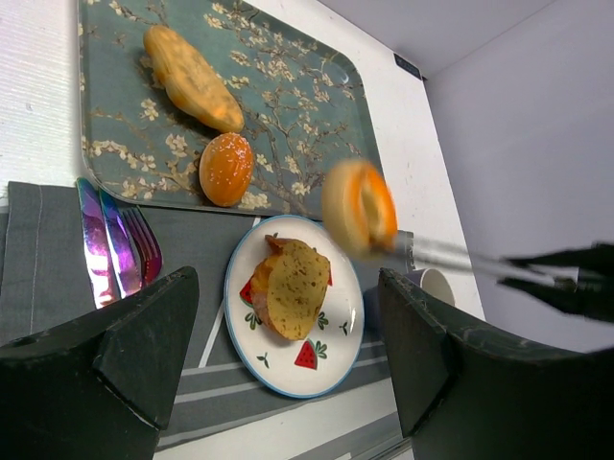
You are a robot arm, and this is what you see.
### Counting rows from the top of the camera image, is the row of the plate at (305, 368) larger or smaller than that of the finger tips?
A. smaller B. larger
B

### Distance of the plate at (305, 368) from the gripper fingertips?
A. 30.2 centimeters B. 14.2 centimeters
A

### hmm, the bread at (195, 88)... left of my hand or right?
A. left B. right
A

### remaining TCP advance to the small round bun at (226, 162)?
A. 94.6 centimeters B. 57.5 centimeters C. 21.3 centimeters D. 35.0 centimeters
C

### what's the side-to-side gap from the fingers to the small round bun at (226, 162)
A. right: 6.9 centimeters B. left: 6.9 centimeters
B

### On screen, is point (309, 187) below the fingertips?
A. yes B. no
B

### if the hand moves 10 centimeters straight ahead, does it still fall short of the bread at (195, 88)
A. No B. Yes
B

